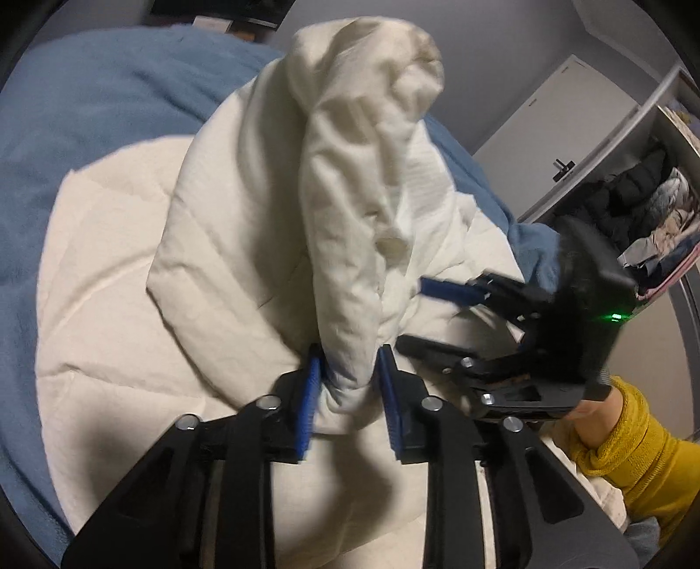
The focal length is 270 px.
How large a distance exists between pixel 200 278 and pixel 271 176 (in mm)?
51

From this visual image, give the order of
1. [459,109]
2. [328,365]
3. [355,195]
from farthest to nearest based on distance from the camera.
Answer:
[459,109] > [328,365] > [355,195]

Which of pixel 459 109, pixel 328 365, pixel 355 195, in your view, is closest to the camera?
pixel 355 195

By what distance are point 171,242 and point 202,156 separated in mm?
42

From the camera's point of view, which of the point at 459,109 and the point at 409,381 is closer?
the point at 409,381

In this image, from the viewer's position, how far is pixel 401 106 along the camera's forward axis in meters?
0.067

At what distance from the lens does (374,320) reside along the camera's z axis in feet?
0.307

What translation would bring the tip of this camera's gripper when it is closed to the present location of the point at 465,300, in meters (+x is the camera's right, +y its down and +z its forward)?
(0.079, -0.027, 0.043)

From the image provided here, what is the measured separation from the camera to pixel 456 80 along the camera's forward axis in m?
1.297

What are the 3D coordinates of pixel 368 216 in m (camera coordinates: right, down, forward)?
(0.006, -0.023, 0.083)

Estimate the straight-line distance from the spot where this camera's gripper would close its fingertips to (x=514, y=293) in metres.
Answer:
0.124

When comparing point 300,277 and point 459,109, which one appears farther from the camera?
point 459,109

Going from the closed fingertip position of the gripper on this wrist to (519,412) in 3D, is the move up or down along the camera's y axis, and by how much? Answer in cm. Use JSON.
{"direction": "down", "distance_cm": 2.7}

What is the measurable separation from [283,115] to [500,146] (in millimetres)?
2386

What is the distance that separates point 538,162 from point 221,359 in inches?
88.65

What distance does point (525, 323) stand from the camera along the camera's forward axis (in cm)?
16.0

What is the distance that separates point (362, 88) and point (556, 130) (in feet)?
7.654

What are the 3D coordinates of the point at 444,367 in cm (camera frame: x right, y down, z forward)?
(5.3, 4.5, 14.3)

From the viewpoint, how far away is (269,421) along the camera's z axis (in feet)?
0.223

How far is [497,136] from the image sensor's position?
5.874 ft

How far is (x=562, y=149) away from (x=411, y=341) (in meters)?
2.190

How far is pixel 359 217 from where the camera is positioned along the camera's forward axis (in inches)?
3.19

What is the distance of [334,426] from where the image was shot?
110 mm

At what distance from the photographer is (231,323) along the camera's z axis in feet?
0.328

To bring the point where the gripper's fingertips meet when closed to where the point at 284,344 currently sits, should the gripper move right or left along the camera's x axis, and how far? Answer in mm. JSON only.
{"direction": "left", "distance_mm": 27}

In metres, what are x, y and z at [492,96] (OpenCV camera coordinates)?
(1.085, -1.466, 1.461)

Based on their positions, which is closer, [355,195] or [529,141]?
[355,195]
